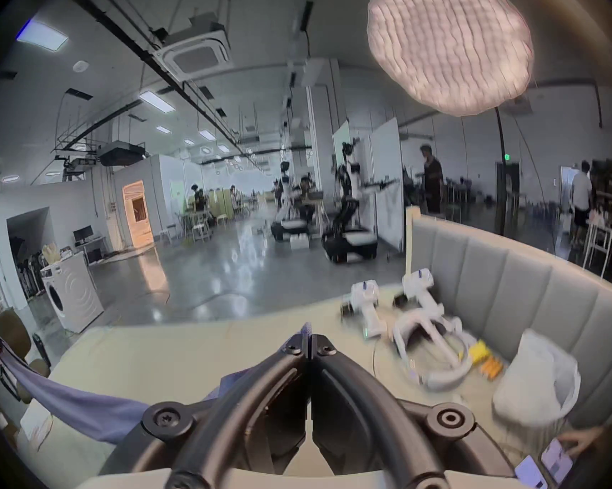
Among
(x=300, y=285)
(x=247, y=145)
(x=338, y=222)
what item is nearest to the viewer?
(x=300, y=285)

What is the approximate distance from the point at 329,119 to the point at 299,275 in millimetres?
4903

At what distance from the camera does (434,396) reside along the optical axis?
0.362 m

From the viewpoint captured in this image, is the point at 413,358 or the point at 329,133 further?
the point at 329,133

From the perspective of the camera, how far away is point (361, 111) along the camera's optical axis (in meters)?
5.626

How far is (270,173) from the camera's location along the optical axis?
265.68 inches

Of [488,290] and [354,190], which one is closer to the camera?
[488,290]

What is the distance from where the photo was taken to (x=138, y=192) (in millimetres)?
5124

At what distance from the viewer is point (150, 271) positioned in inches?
124.19

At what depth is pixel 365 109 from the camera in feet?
18.404

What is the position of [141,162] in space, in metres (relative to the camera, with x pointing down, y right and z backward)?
(-2.701, -5.408, -4.891)

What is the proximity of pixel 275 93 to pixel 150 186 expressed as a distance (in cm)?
530.0

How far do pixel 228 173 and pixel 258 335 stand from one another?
6.816 m

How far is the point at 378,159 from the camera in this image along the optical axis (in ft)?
8.885

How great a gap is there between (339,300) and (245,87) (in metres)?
7.416

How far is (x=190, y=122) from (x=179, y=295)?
6.203 m

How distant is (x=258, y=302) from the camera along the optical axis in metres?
1.866

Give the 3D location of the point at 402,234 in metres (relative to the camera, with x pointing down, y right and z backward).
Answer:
(-0.133, 1.241, -2.422)

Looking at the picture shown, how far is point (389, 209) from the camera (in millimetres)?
2703

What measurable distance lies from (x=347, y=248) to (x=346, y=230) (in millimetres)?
353

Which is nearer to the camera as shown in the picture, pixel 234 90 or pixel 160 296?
pixel 160 296

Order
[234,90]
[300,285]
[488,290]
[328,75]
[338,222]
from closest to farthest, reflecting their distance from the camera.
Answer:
[488,290] → [300,285] → [338,222] → [328,75] → [234,90]

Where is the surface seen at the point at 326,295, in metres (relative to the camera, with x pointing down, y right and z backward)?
(0.477, 0.187, -1.862)
